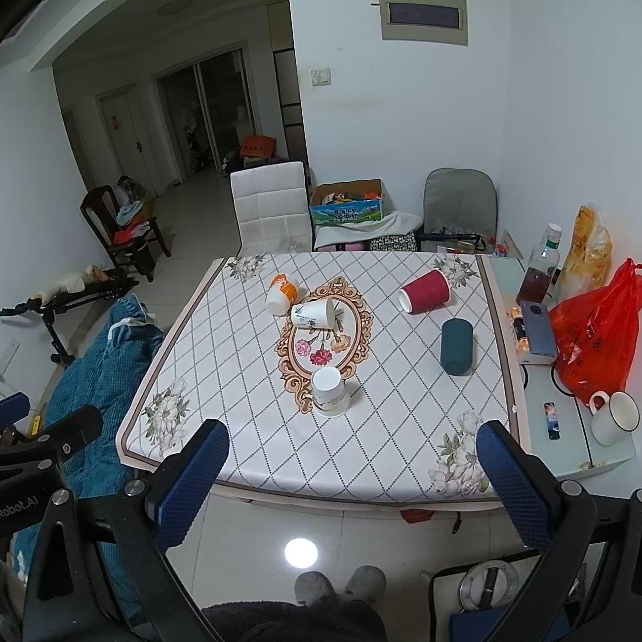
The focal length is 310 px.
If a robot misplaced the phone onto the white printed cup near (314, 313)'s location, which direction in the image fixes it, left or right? right
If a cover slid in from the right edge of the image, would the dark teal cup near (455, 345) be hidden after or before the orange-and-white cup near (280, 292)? before
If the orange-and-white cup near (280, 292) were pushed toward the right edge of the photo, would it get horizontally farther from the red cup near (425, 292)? no
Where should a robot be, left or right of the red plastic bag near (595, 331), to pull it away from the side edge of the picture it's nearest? left
